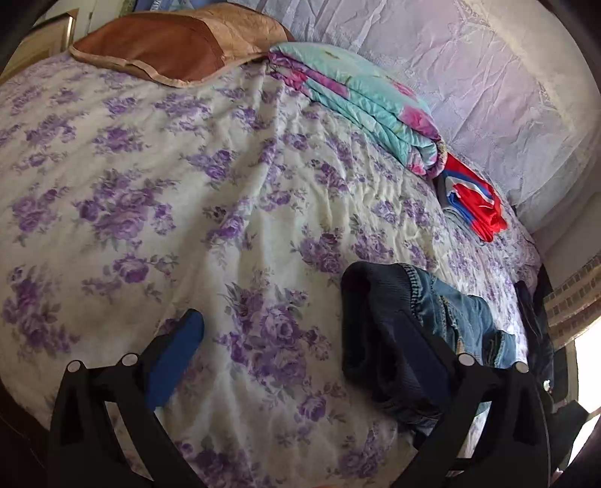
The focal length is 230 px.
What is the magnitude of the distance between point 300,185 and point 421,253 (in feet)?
0.623

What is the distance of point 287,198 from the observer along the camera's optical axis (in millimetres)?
206

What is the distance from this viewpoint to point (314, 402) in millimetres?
118

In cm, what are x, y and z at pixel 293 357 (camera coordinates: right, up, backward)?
(-0.3, -6.7, -12.9)

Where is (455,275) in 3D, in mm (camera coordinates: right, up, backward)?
(245, -45, -299)

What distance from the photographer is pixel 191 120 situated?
8.02 inches

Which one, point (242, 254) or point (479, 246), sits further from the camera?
point (479, 246)

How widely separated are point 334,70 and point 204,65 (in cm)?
24.9

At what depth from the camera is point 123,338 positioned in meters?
0.089

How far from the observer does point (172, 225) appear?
139 mm

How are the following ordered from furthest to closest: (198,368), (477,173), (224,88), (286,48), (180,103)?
(477,173)
(286,48)
(224,88)
(180,103)
(198,368)

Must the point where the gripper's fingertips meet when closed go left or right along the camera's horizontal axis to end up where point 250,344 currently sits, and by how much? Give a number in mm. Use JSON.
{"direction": "left", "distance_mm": 26}

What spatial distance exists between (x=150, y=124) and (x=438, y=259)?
39.4cm

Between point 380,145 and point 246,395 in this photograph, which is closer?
point 246,395

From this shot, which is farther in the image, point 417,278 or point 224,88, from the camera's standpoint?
point 224,88

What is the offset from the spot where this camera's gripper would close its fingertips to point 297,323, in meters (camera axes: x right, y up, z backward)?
(0.000, -0.015, -0.014)

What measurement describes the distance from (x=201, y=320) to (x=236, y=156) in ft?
0.520

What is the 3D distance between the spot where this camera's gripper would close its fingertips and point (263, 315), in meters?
0.022

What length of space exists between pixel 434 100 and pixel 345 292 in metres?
0.836

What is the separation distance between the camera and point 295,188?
21.9cm

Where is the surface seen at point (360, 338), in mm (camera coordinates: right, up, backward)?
(45, -65, -152)

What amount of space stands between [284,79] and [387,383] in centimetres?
50.8

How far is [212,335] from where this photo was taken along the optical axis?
0.112 meters

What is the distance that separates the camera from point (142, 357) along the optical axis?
2.61 inches

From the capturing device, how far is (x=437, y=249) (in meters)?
0.304

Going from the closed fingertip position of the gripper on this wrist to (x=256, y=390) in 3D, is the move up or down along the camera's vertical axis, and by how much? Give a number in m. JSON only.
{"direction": "down", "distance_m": 0.044}

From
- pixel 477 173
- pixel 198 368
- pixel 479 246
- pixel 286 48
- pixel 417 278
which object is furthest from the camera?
pixel 477 173
